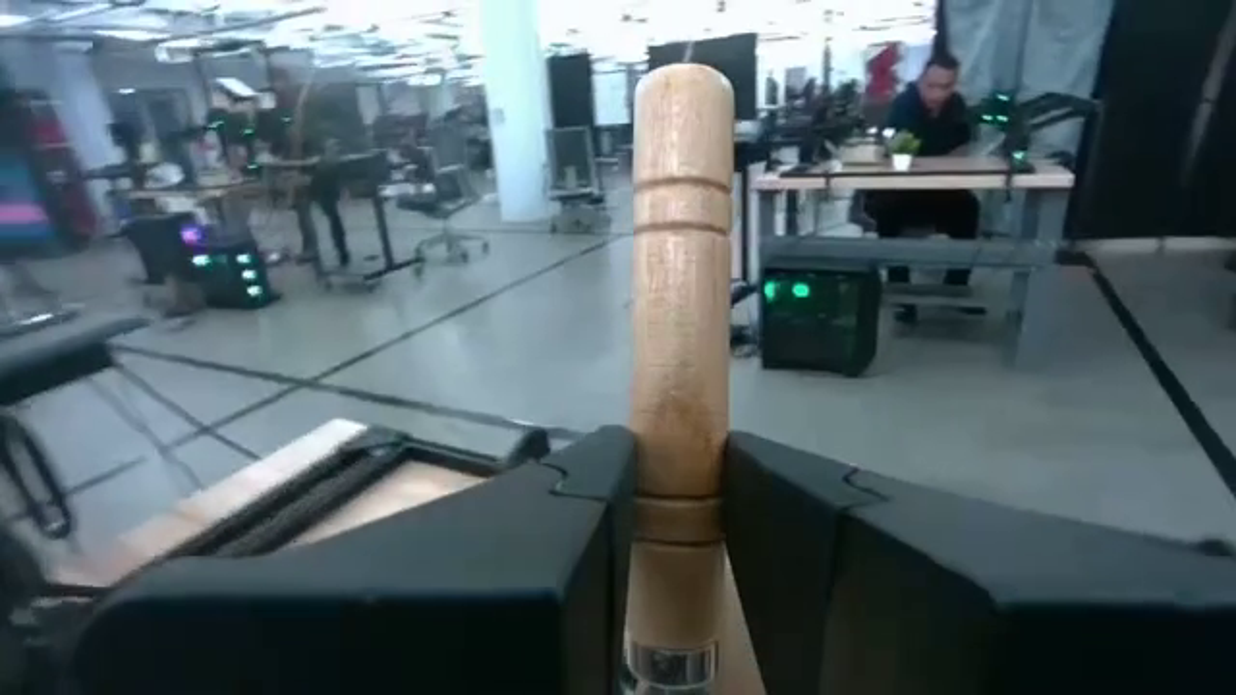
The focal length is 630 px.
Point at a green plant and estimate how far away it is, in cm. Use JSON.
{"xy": [902, 143], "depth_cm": 287.1}
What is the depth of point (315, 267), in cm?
515.6
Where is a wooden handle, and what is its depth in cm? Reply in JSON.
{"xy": [684, 95], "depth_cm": 10.6}
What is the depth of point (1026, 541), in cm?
5.1
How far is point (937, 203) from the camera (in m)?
2.95
